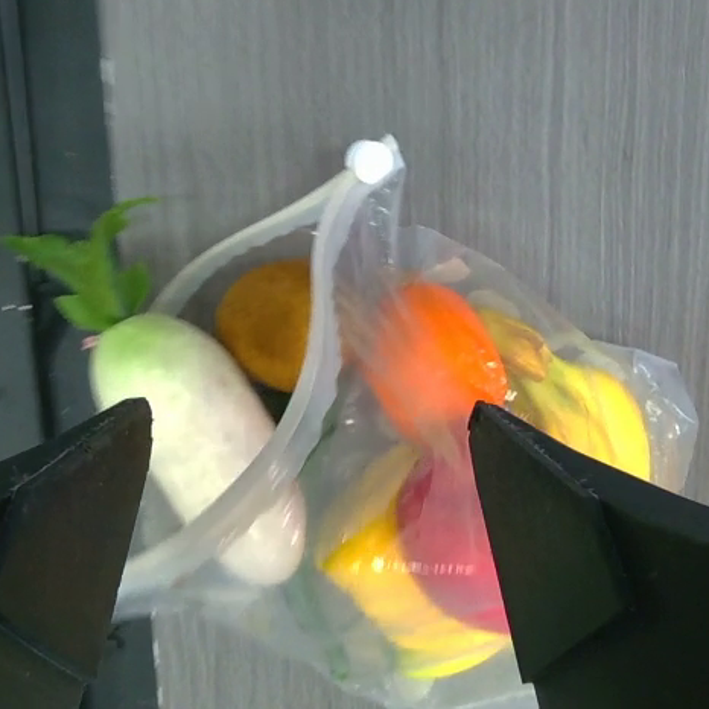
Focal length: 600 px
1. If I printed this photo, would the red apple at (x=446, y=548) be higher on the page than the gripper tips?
No.
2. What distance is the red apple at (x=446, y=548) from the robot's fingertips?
Distance is 11.6 cm.
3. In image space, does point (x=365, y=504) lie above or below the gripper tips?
Point (x=365, y=504) appears below the gripper tips in the image.
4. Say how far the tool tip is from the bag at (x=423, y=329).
It measures 11.7 cm.
